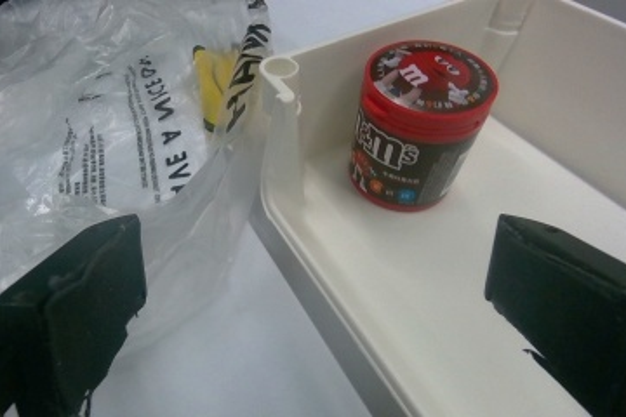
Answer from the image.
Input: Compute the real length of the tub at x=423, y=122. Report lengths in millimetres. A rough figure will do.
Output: 92
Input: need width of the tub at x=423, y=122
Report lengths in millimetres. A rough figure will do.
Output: 59
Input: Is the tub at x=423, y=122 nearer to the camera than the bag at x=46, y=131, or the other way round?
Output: tub
